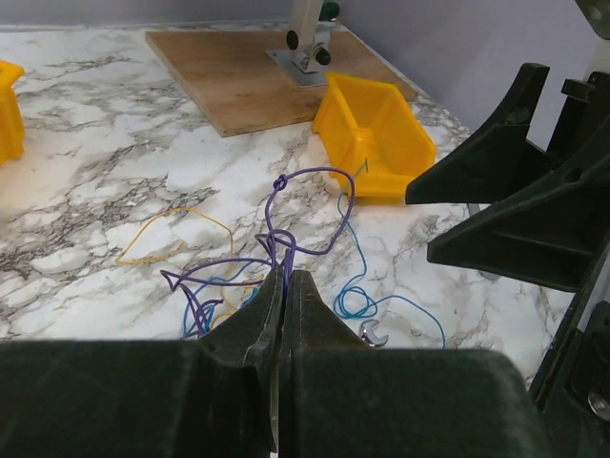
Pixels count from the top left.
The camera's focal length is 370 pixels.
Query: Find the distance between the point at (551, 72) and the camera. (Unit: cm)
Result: about 63.8 centimetres
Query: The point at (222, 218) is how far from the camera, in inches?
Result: about 15.5 inches
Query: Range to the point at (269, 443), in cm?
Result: about 7.4 centimetres
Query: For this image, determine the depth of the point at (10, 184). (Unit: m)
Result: about 0.335 metres
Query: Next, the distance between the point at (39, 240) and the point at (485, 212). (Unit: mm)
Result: about 343 millimetres
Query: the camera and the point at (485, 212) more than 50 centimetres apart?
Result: no
